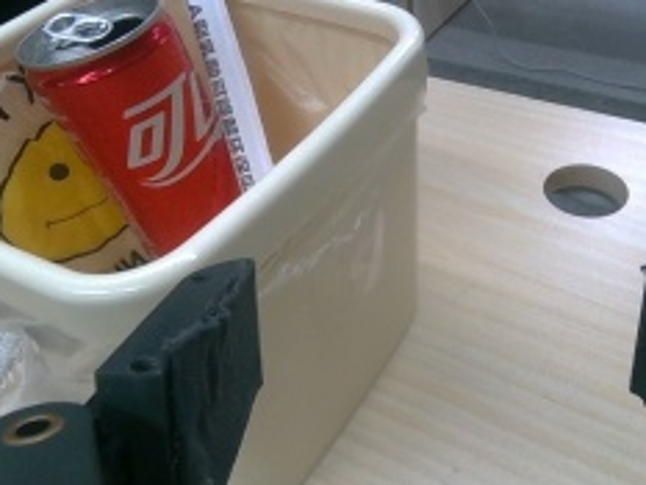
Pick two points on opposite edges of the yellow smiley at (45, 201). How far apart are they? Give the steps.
True span: about 5.5 cm
Endpoints: (14, 160), (85, 253)
Span in pixels = sqrt((85 - 14)^2 + (253 - 160)^2) = 117 px
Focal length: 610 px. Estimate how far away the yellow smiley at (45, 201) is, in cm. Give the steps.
Distance = focal length * true span / span in pixels = 610 * 5.5 / 117 = 28.7 cm
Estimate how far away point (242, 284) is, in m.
0.09
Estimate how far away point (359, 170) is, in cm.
19.1
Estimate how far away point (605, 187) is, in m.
0.38
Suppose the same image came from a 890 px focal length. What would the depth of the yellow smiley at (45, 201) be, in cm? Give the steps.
Distance = focal length * true span / span in pixels = 890 * 5.5 / 117 = 41.8 cm
